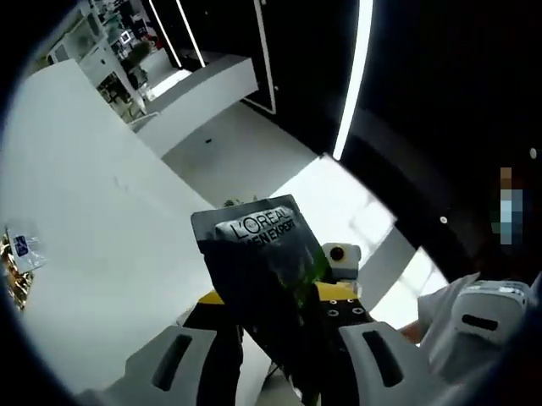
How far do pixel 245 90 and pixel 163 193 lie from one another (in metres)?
2.888

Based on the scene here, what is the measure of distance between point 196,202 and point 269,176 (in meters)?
1.870

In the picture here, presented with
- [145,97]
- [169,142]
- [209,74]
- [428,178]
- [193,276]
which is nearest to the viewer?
[193,276]

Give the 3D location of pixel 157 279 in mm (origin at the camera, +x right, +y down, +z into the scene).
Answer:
(-230, 151, 274)

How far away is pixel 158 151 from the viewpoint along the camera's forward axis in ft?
7.948

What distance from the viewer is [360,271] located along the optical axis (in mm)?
2258

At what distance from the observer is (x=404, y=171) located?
207.1 cm

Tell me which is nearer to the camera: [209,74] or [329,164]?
[209,74]

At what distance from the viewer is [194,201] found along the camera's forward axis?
1.129m

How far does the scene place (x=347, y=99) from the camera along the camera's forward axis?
5.455 ft

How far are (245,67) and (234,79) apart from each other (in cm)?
29.9

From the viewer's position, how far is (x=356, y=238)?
249.2cm

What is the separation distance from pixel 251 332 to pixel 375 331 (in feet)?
0.188

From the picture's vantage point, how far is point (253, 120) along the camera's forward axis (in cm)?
336.4

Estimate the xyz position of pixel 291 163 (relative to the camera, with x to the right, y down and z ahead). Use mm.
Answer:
(287, -665, 3001)

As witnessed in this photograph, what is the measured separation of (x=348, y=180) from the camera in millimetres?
2838

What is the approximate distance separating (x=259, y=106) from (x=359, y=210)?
9.369 feet

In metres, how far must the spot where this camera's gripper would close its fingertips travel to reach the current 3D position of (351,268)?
0.195

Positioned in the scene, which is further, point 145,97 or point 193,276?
point 145,97

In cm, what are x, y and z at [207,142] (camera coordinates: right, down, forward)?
(-132.7, -117.9, 320.2)

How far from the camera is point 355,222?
8.457 ft

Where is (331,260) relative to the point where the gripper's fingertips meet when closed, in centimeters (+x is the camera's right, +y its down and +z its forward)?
(9.5, 4.4, 14.7)

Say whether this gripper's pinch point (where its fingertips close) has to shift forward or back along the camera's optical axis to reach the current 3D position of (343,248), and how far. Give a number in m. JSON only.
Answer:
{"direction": "forward", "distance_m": 0.157}

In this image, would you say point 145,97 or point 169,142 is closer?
point 169,142

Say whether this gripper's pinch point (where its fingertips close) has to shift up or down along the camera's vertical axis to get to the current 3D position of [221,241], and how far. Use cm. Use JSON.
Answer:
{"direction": "up", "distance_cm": 3.3}

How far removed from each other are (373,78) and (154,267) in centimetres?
254.3

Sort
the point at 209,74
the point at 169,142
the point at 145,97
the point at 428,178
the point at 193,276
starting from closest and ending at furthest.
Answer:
the point at 193,276, the point at 428,178, the point at 209,74, the point at 169,142, the point at 145,97
